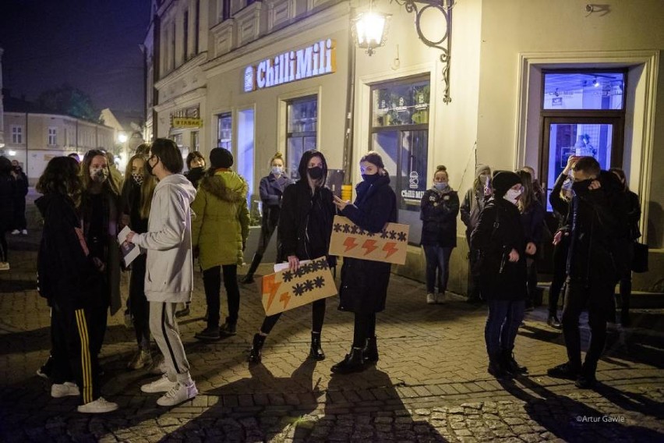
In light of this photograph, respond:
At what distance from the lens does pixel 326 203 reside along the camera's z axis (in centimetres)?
576

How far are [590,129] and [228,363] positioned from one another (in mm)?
6278

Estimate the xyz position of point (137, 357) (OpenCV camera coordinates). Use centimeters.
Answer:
(-169, 118, 568)

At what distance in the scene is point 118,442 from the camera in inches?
165

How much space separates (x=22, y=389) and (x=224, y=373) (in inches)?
62.2

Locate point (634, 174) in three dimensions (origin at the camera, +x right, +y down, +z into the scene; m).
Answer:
(4.12, -0.64, 8.91)

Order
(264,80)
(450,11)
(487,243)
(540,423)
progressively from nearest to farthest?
(540,423) → (487,243) → (450,11) → (264,80)

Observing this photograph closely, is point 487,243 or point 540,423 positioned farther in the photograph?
point 487,243

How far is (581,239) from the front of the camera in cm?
546

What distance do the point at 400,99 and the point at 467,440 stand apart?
7.53 metres

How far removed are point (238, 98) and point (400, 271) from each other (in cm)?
837

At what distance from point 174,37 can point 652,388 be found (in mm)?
21793

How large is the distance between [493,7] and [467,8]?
0.40 metres

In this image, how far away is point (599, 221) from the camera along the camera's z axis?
5340mm

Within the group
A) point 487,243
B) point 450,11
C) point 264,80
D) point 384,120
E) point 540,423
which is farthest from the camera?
point 264,80

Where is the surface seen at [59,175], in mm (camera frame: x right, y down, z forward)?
(-1878, -320, 4512)

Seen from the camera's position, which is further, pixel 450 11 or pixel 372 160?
pixel 450 11

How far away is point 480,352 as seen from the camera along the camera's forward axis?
6363mm

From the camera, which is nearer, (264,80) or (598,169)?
(598,169)

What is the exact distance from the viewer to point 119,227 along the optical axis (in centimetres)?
541

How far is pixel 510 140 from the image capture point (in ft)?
29.9

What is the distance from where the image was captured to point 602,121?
9188mm

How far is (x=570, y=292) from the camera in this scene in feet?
18.0
